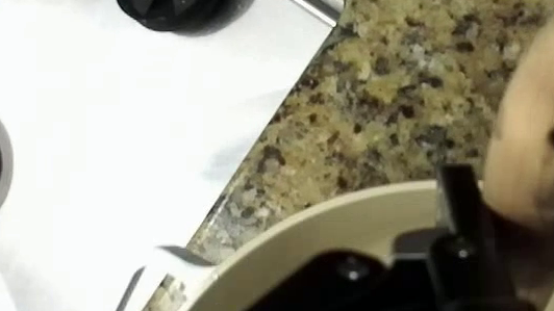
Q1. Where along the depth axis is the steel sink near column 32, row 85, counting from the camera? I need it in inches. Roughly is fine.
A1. Depth: 25 inches.

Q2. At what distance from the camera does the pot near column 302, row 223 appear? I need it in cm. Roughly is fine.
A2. 27 centimeters or so.

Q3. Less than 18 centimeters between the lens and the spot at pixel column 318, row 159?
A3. No

